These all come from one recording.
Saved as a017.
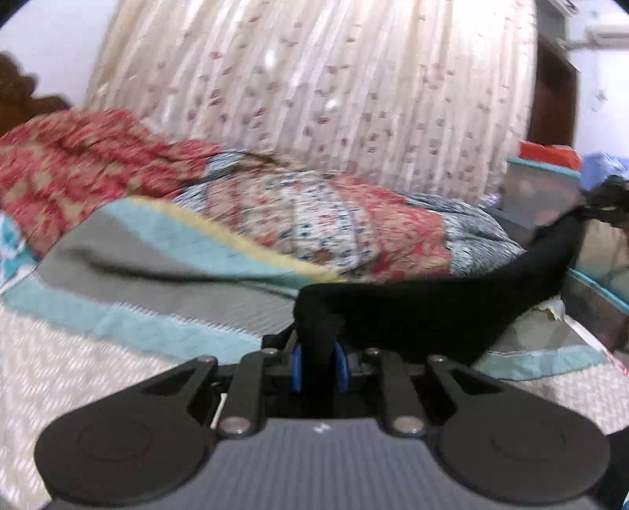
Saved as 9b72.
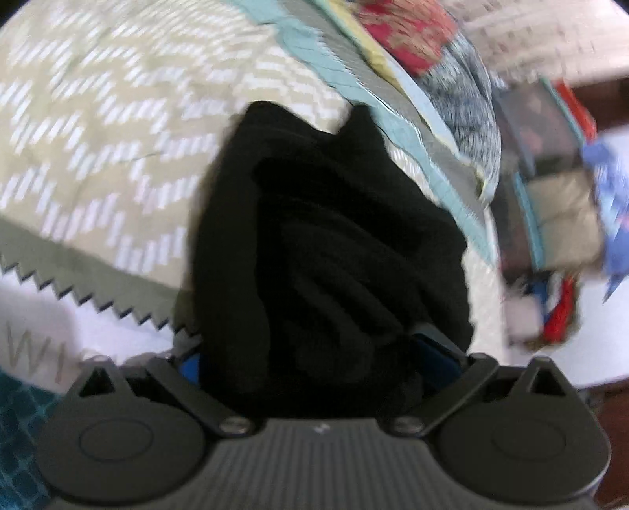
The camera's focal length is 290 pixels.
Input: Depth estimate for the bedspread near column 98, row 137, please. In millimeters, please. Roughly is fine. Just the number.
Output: 105
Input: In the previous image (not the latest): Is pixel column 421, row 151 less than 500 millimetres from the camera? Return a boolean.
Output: false
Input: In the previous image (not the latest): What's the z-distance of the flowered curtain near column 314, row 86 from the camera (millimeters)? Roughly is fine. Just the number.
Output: 980
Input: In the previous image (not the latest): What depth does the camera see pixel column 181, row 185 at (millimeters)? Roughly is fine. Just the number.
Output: 706
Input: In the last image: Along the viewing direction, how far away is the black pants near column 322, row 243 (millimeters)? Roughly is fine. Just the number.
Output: 153
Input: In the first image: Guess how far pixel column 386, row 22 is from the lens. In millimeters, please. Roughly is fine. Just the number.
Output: 875
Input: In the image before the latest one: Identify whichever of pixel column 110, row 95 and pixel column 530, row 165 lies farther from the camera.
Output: pixel column 530, row 165
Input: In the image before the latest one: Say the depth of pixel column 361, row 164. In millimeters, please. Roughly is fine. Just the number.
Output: 1171
